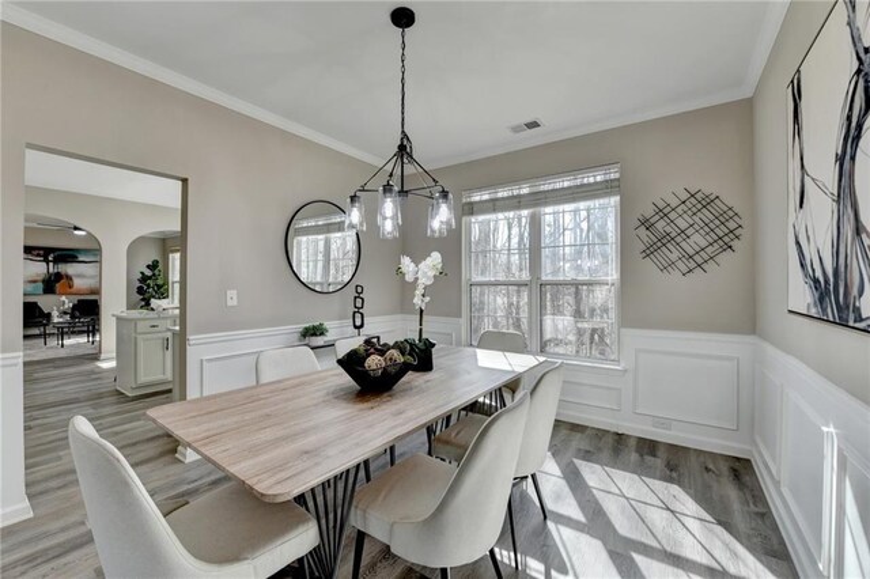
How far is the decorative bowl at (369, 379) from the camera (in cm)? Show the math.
Edge pixels: (337, 363), (412, 367)
True span ~ 35.3 cm
Apparent span = sqrt((412 - 337)**2 + (367 - 363)**2) = 75 px
Focal length ~ 360 px
Depth = focal length * true span / apparent span = 360 * 35.3 / 75 = 169.4 cm
